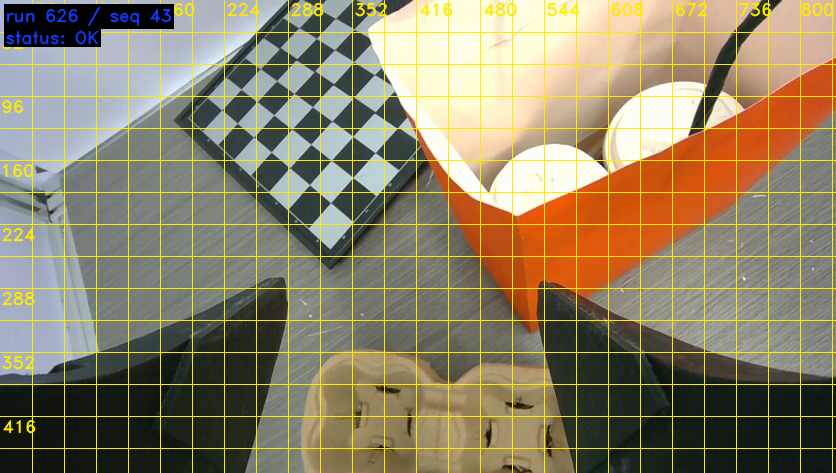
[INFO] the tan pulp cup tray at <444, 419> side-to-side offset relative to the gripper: right by 2.1 cm
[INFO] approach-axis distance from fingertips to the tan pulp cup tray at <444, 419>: 1.4 cm
